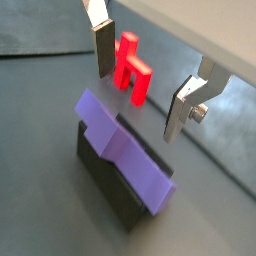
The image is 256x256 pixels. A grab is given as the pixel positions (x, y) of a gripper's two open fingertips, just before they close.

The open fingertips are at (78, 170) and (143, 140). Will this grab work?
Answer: Yes

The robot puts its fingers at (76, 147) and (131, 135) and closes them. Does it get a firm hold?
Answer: Yes

